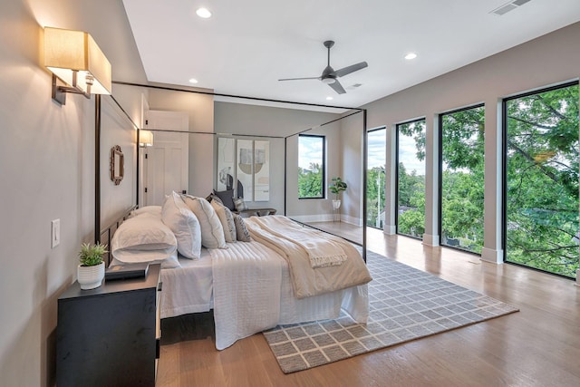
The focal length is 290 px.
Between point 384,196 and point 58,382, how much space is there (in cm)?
626

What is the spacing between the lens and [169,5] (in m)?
3.05

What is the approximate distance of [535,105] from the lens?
13.0 feet

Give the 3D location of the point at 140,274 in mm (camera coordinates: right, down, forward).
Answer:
(-835, 449, 1615)

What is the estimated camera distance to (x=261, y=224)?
354cm

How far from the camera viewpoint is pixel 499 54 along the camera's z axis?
4191mm

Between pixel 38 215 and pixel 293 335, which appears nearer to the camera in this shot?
pixel 38 215

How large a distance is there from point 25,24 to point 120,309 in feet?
4.22

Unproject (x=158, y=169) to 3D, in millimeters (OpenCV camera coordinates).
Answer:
(-2418, -449, 5320)

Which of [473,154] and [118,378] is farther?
[473,154]

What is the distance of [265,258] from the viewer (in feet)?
7.61

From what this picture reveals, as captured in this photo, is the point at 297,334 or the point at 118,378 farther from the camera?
the point at 297,334

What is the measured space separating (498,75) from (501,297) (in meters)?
3.14

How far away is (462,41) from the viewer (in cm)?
381

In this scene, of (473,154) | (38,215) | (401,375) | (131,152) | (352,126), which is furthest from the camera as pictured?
(352,126)

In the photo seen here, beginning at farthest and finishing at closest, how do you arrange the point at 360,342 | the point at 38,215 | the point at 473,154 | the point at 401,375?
the point at 473,154
the point at 360,342
the point at 401,375
the point at 38,215

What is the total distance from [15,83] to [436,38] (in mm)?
4240

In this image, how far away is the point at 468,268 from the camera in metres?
4.05

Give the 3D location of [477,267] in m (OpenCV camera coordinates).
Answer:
(2.64, 1.05, 4.09)

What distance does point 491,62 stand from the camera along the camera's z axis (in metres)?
4.30

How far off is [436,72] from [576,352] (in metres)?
4.29

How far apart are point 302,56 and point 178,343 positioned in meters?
3.94

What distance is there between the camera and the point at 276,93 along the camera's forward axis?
20.5ft
